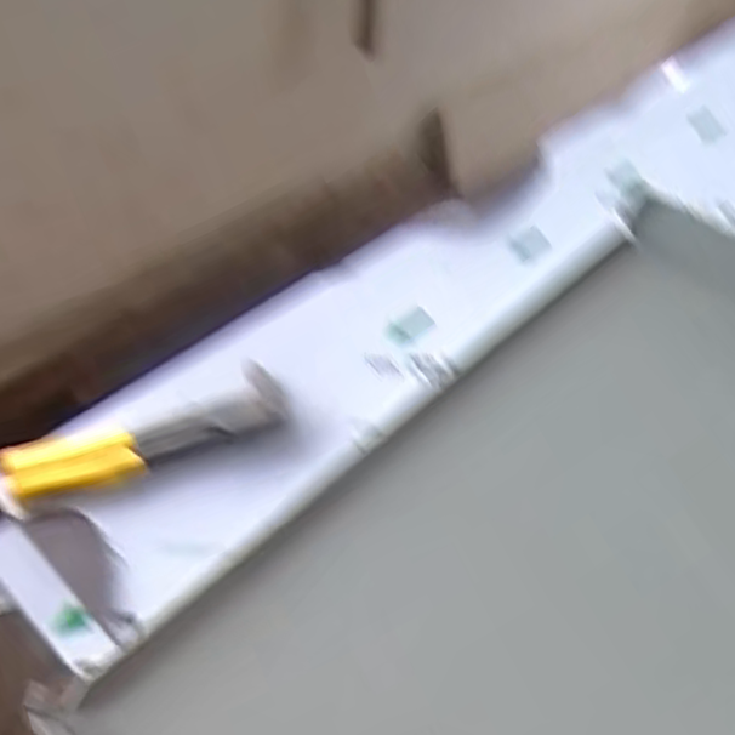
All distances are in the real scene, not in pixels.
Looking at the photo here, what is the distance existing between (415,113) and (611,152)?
3.724 feet

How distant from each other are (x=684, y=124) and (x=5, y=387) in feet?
4.113

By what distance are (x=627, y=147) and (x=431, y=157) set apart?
4.174 ft

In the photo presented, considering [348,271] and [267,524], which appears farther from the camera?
[348,271]

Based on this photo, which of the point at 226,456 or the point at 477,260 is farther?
the point at 477,260

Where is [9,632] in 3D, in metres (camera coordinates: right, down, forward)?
(-0.600, 0.443, 1.426)

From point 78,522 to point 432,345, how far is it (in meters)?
0.394

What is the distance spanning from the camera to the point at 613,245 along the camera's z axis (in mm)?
940

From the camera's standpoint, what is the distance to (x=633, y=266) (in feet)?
2.968

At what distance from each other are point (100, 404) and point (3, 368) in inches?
38.10

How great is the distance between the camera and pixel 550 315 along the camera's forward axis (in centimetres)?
87.3

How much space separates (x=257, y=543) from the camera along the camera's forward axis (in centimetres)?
69.5

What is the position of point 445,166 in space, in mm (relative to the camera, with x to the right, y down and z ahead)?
(214, -551, 2370)

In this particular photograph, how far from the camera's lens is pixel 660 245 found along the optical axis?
0.914 meters

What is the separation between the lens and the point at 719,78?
121.0 centimetres

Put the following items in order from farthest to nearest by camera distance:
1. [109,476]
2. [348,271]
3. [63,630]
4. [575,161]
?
[575,161] → [348,271] → [109,476] → [63,630]

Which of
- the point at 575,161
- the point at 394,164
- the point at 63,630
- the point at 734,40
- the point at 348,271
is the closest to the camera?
the point at 63,630

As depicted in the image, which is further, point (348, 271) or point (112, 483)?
point (348, 271)

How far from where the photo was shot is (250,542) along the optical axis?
0.695 meters

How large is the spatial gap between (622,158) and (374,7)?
0.909 metres

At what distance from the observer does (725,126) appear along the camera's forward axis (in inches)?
44.87

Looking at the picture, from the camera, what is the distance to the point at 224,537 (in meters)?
0.698

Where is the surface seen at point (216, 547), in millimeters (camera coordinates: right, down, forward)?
(-122, 145, 690)
